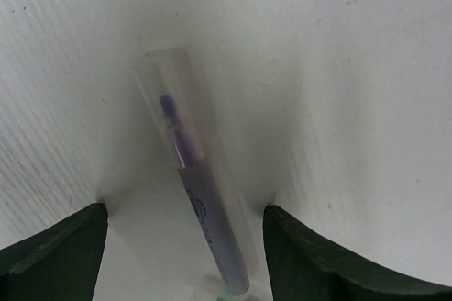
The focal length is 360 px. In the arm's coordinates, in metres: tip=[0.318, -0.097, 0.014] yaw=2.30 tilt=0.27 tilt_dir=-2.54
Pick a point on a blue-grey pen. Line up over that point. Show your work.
Blue-grey pen: at (164, 72)
Where the gripper would land: (182, 209)
Offset right in the picture ~ -0.005 m
Offset up in the picture ~ 0.059 m
Picture right, in the arm's axes = (cos(yaw), sin(yaw)) = (cos(2.30), sin(2.30)) = (-0.666, 0.746)
Picture up, in the arm's axes = (-sin(yaw), cos(yaw)) = (-0.746, -0.666)
Move = offset right * picture right + offset up * picture up = -0.005 * (-0.666, 0.746) + 0.059 * (-0.746, -0.666) = (-0.041, -0.043) m
Target = tip + move = (0.318, -0.097) + (-0.041, -0.043) = (0.277, -0.140) m
Length of the move = sqrt((-0.041)**2 + (-0.043)**2) = 0.059 m
Lined up before the move (within 0.02 m)? 0.059 >= 0.02, so no
